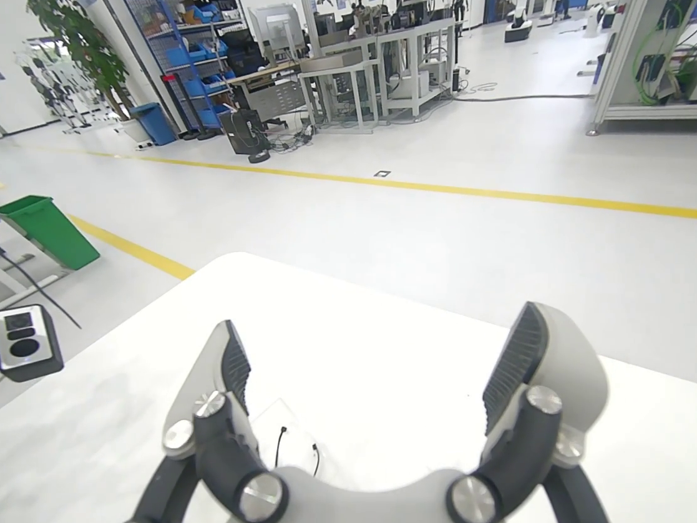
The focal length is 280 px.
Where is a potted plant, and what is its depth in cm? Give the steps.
Pixel: (58, 13)
Edge pixels: (73, 60), (103, 34)
Size in the image = √((103 − 73)² + (60 − 34)²) = 40 px
Actual size ≈ 52.4 cm
Depth = focal length × actual size ÷ size in the image = 280 × 52.4 ÷ 40 = 366.8 cm
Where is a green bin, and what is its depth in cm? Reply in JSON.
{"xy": [44, 233], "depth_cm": 180.1}
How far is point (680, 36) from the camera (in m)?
1.839
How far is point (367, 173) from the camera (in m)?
2.430
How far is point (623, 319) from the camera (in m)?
1.058
